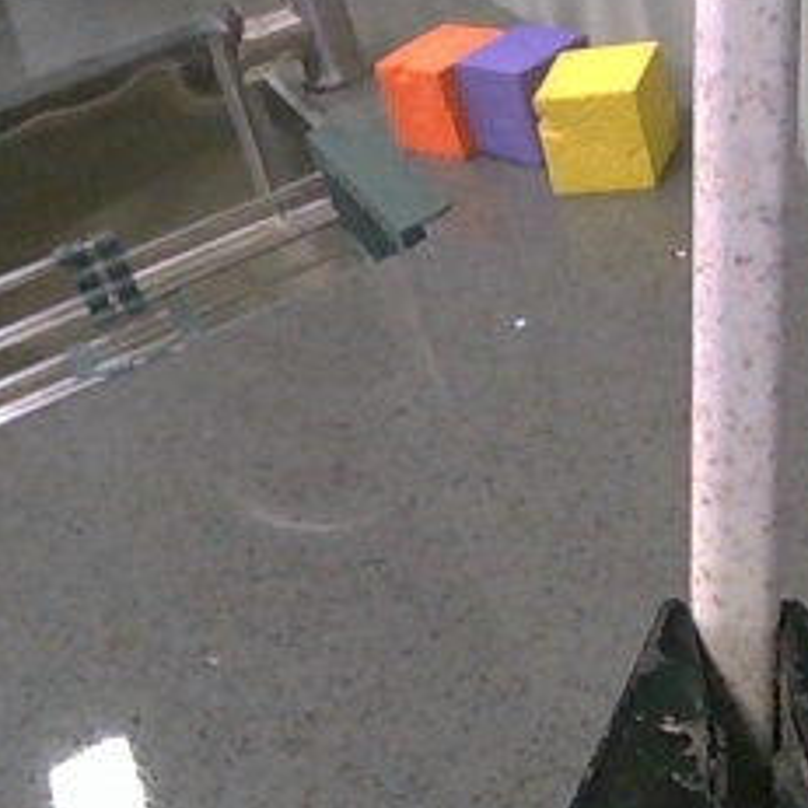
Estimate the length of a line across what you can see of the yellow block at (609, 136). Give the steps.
True size ≈ 8.0 cm
Edges: (599, 46), (615, 189)
Apparent size = √((615 - 599)² + (189 - 46)²) = 144 px
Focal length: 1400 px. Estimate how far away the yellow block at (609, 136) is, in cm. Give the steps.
Distance = focal length · true size / apparent size = 1400 · 8.0 / 144 = 77.8 cm
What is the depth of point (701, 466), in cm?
9.0
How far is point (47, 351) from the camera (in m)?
0.851
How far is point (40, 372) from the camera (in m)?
0.802
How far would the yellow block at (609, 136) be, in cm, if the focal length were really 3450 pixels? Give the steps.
Distance = focal length · true size / apparent size = 3450 · 8.0 / 144 = 191.7 cm
